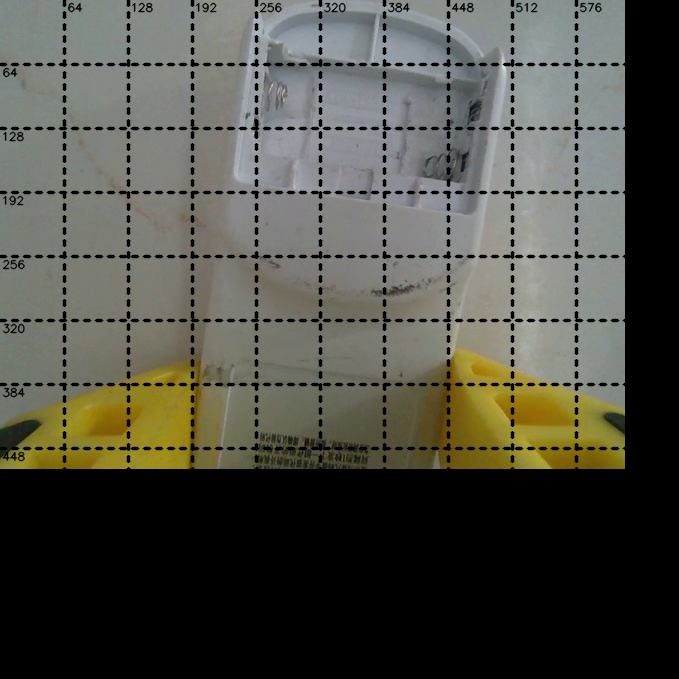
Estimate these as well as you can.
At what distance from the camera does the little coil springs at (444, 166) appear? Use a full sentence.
Measured from the camera, the little coil springs at (444, 166) are 8.5 cm away.
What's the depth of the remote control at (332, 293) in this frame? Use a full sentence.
The remote control at (332, 293) has a depth from the camera of 7.7 cm.
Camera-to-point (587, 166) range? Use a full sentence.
Point (587, 166) is at a depth of 9.9 cm.
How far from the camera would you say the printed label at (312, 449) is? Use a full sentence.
In this image, the depth of the printed label at (312, 449) is roughly 8.1 cm.
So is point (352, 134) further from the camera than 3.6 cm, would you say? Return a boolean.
True
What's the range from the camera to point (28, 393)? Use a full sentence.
Point (28, 393) appears at a camera distance of 9.5 cm.
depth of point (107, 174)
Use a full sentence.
The z-distance from the camera to point (107, 174) is 9.3 cm.
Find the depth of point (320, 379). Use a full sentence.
The estimated depth of point (320, 379) from the camera is 8.0 cm.
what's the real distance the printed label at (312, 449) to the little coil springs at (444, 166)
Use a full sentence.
Taking depth into account, the printed label at (312, 449) and the little coil springs at (444, 166) are 6.8 cm apart.
